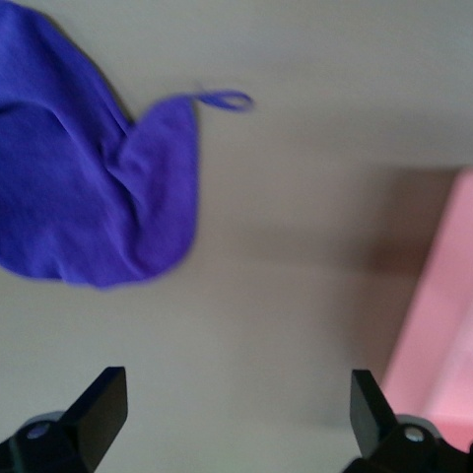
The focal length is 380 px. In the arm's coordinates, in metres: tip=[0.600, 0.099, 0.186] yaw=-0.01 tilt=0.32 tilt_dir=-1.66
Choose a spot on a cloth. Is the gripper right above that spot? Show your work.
Cloth: at (58, 188)
Where the gripper would land: (258, 213)
Gap right in the picture ≈ -0.172 m
Gap up in the picture ≈ 0.025 m
Picture right, in the arm's axes = (cos(yaw), sin(yaw)) = (cos(-0.01), sin(-0.01)) = (1.000, -0.010)
Picture up, in the arm's axes = (-sin(yaw), cos(yaw)) = (0.010, 1.000)
Move = gap right · picture right + gap up · picture up = -0.172 · (1.000, -0.010) + 0.025 · (0.010, 1.000) = (-0.172, 0.027) m
New position = tip + move = (0.600, 0.099) + (-0.172, 0.027) = (0.428, 0.126) m
Length of the move = √((-0.172)² + 0.027²) = 0.174 m
Lined up (within 0.02 m)? 0.174 ≥ 0.02, so no
